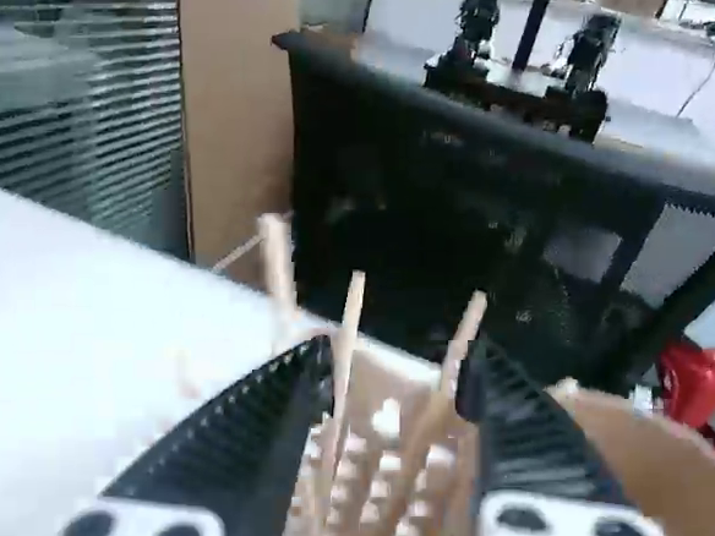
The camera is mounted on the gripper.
measured depth of the cup @ (x=643, y=457): 16.4 centimetres
measured distance point (x=64, y=266) to the cup @ (x=643, y=457): 45.4 centimetres
point (x=387, y=17) distance from viewpoint: 205.7 centimetres
depth at point (x=653, y=29): 168.1 centimetres
point (x=17, y=114) distance to camera: 86.9 centimetres
